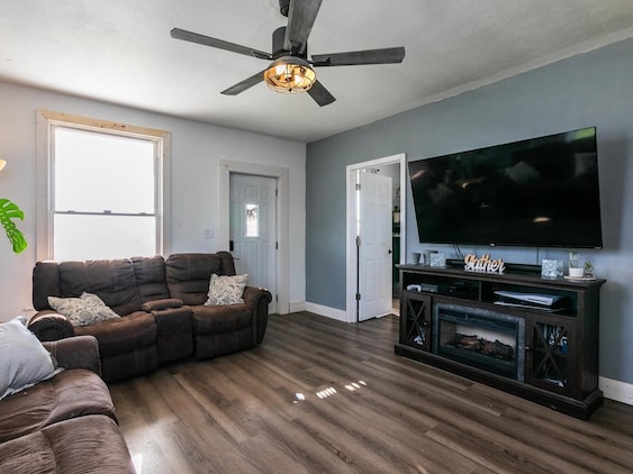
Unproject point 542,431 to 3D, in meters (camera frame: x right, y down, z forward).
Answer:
(1.41, 1.22, 2.14)

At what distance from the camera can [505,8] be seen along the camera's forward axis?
2135 millimetres

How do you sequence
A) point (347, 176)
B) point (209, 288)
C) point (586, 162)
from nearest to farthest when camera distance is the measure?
point (586, 162)
point (209, 288)
point (347, 176)

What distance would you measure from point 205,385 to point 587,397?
2.83 metres

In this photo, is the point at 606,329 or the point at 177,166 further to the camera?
the point at 177,166

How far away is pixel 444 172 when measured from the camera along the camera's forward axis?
126 inches

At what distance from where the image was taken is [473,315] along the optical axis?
2.91 meters

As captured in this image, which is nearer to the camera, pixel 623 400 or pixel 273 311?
pixel 623 400

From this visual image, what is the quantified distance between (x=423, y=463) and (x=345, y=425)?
523 mm

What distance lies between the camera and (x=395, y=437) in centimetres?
204

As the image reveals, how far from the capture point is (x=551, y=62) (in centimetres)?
280

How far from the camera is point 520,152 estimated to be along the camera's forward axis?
8.85 ft

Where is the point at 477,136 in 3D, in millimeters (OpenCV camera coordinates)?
(1554, -976, 3289)

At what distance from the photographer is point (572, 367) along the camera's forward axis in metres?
2.35

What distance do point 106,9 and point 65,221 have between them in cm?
231

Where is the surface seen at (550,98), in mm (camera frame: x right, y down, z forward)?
(1936, -1152, 2836)

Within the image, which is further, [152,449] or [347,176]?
[347,176]

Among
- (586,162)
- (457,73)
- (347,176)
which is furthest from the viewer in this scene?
(347,176)

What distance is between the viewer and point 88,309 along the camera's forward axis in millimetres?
2815

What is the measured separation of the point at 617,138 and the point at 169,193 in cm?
429

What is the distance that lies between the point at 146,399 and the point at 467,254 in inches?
122

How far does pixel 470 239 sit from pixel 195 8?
112 inches

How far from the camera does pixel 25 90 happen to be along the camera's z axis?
315cm
